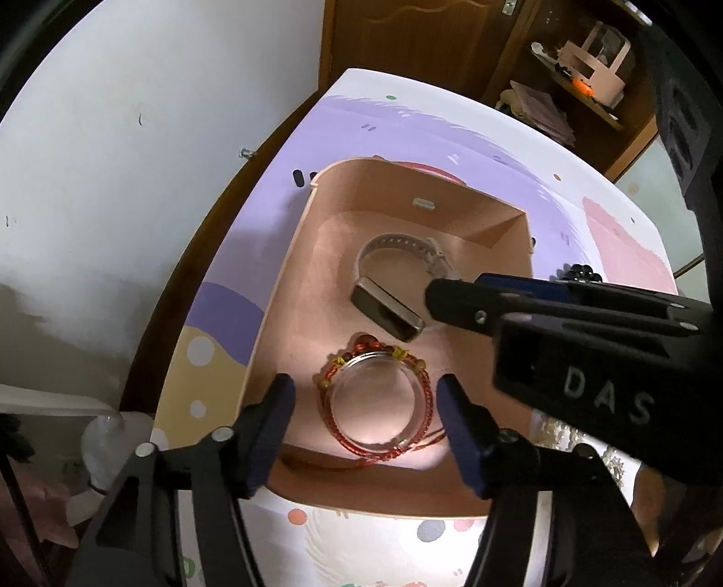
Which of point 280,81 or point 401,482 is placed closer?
point 401,482

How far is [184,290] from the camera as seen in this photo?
797 millimetres

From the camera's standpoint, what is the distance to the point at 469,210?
0.560 ft

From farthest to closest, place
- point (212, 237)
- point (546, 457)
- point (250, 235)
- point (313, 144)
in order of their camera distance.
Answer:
point (212, 237), point (313, 144), point (250, 235), point (546, 457)

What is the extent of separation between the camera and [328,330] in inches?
6.10

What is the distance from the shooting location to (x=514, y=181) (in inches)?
9.68

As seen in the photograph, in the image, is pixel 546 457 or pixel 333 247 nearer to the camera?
pixel 546 457

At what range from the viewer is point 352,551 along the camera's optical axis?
4.20 inches

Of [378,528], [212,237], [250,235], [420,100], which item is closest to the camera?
[378,528]

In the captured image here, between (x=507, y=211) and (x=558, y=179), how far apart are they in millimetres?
211

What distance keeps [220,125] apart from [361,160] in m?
0.851

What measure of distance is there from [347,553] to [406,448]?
0.073 meters

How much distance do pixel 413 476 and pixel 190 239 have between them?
3.112ft

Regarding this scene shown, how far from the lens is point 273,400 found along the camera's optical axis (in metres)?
0.091

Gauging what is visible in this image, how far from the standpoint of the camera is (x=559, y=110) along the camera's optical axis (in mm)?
851

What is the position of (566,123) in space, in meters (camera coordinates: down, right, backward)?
(-0.750, 0.874, -0.810)

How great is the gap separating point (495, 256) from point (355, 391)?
13.4 cm

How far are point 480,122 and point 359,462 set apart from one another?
38.0 cm

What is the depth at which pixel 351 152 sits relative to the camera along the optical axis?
0.734ft

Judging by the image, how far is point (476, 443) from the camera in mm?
67

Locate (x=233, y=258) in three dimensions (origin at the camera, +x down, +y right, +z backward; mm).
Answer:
(-23, -82, -169)

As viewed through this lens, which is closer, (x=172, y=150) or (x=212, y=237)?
(x=172, y=150)

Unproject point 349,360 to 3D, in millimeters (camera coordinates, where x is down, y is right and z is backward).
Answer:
(35, -6, -146)
